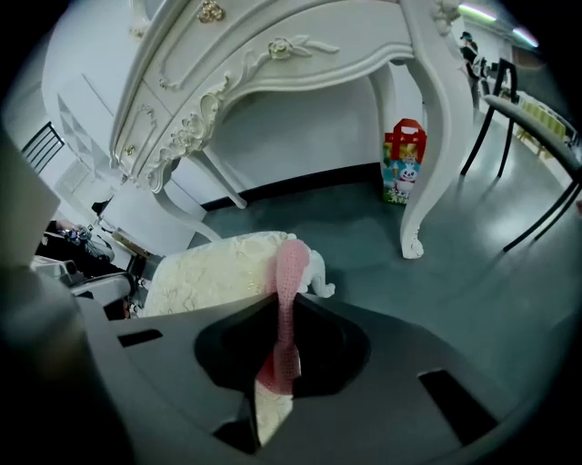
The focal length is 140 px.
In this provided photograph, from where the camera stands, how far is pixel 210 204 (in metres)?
1.183

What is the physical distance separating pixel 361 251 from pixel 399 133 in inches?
16.80

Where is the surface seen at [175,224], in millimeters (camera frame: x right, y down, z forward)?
(-1006, -23, 1008)

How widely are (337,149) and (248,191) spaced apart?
0.646 metres

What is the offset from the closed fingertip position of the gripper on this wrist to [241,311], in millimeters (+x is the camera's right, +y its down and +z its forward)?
(-21, -4, -38)

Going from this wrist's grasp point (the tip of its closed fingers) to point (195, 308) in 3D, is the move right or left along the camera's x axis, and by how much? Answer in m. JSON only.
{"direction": "left", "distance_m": 0.103}

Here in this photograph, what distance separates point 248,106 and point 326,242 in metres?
0.696

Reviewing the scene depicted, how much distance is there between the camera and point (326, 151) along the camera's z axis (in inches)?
23.75

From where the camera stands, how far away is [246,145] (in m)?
0.649

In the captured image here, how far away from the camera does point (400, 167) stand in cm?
38.3

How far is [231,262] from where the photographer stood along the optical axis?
143mm

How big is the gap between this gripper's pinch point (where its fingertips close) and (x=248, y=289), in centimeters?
3.3

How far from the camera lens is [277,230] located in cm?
75.1

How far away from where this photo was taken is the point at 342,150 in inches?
22.71

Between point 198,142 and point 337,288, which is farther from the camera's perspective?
point 337,288

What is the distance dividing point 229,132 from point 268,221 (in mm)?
540

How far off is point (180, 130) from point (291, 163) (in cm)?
57.2

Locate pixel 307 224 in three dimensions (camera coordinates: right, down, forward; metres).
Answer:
(0.090, -0.013, 0.685)

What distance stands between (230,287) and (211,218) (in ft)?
4.127

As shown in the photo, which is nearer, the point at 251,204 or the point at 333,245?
the point at 333,245

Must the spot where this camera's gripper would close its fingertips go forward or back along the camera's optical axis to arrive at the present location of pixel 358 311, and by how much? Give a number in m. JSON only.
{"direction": "back", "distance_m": 0.038}

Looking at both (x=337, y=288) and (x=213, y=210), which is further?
(x=213, y=210)

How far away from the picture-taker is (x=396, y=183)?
1.444 feet

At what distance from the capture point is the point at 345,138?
20.73 inches

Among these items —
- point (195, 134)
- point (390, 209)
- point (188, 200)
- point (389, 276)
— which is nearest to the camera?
point (195, 134)

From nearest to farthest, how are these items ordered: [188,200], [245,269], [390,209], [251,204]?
[245,269]
[390,209]
[251,204]
[188,200]

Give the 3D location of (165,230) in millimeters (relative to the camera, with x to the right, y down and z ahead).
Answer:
(-1050, 24, 920)
